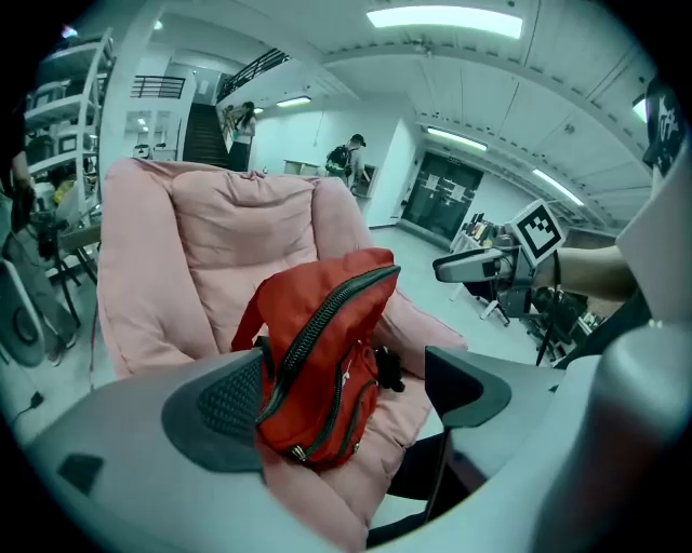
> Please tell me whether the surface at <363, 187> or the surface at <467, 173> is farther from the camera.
the surface at <467, 173>
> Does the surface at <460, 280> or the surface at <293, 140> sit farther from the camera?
the surface at <293, 140>
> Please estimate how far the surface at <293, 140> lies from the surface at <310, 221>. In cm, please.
468 centimetres
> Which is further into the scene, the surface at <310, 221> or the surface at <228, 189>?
the surface at <310, 221>
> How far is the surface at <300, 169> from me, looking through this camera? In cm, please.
344 centimetres
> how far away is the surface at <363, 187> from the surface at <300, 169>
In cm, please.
172 centimetres
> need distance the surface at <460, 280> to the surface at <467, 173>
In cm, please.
539 centimetres
